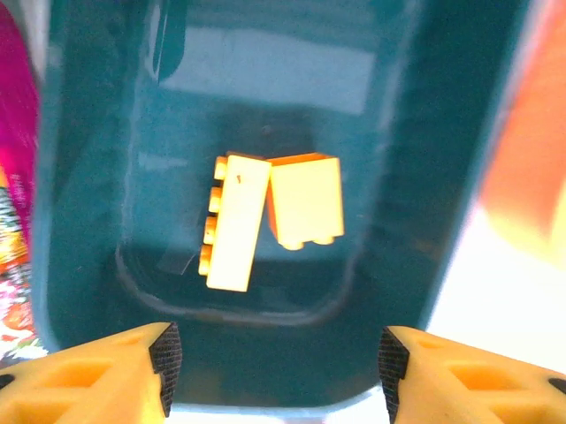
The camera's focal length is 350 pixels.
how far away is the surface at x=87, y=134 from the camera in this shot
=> 134 millimetres.
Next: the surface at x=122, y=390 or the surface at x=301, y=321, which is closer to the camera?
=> The surface at x=122, y=390.
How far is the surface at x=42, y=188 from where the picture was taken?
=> 115 millimetres.
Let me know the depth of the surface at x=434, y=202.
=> 162 millimetres.
